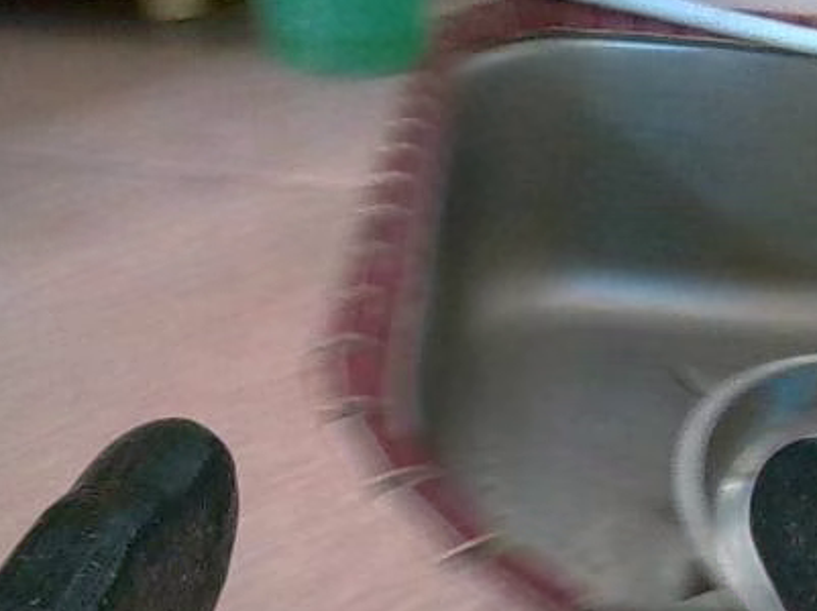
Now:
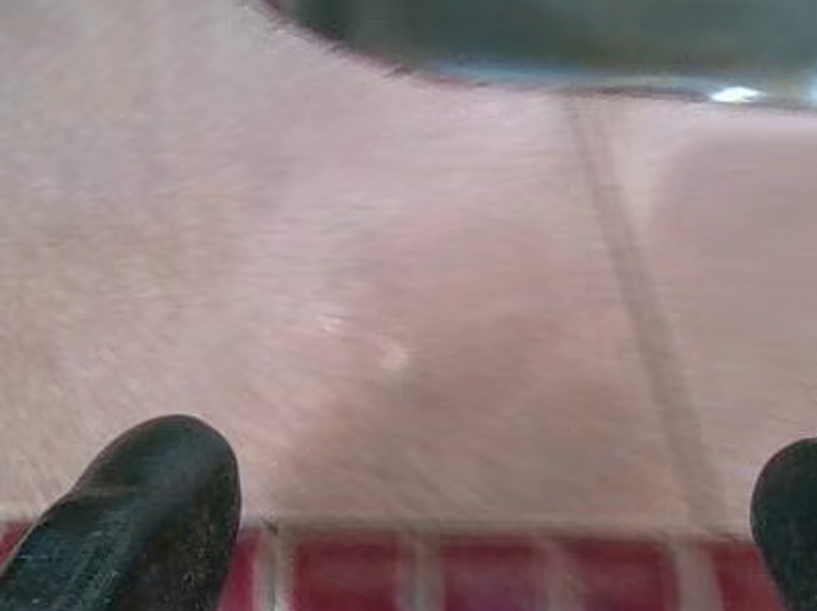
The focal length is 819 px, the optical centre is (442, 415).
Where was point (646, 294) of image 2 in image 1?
out of view
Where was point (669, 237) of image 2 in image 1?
out of view
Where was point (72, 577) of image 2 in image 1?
on the gripper
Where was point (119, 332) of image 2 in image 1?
out of view
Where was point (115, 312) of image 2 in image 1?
out of view
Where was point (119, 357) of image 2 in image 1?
out of view
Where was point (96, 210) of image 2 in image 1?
out of view
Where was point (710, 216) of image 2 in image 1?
out of view
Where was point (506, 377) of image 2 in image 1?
out of view
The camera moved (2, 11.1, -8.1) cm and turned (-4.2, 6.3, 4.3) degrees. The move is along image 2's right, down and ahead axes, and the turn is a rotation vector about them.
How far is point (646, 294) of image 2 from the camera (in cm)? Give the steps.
Match in image 1: out of view, so can't triangulate
Depth ≈ 16.8 cm
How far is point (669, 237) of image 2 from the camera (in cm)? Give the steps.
Match in image 1: out of view, so can't triangulate
Depth ≈ 18.3 cm
